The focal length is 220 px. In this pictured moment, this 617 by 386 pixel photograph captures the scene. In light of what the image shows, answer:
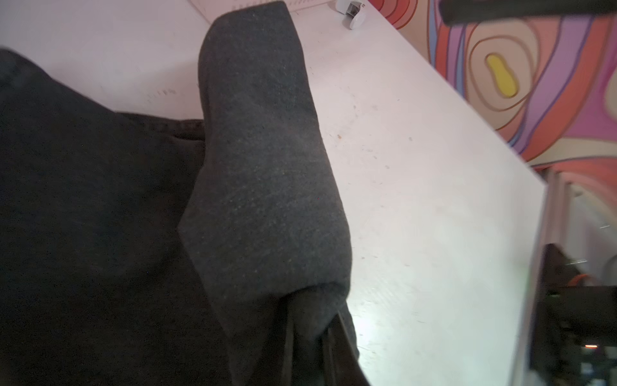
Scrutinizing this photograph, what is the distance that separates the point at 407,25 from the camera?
0.516 m

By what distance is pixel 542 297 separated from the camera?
0.951 ft

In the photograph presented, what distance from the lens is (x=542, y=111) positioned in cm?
42.2

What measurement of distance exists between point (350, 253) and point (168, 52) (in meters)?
0.291

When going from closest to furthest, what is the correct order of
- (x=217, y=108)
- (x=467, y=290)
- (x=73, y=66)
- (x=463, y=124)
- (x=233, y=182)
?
1. (x=233, y=182)
2. (x=217, y=108)
3. (x=73, y=66)
4. (x=467, y=290)
5. (x=463, y=124)

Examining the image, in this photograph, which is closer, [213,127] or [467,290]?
[213,127]

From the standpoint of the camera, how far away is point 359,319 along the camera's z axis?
208mm

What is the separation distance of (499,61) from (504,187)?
24.7 centimetres

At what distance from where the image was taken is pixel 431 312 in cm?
23.8

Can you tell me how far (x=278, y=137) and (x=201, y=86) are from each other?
0.210ft

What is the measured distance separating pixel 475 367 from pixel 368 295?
0.472 ft

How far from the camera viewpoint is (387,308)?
22.2 centimetres

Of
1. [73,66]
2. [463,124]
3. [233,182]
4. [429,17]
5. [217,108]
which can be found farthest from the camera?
[429,17]

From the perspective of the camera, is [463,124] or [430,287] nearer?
[430,287]

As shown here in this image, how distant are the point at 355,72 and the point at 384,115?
8.4 cm

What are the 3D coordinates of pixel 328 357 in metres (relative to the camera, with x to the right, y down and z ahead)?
(0.006, 0.044, 0.060)

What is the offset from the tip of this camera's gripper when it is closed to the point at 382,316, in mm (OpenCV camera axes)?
(75, 69, 122)

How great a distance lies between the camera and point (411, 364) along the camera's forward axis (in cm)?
21.0

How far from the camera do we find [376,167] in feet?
0.949

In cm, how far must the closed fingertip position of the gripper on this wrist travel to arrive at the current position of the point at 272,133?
7.9

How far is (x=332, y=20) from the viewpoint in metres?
0.384

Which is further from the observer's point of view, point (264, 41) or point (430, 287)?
point (430, 287)

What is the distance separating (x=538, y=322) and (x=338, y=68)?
427 mm

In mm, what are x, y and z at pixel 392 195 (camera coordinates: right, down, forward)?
(110, 7, 281)

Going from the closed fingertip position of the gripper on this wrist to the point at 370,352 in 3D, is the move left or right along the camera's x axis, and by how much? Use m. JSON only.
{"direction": "right", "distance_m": 0.058}

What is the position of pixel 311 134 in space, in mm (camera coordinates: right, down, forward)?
(2, -28, 118)

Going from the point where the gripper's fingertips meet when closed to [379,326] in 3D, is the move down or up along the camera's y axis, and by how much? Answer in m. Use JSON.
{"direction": "down", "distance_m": 0.075}
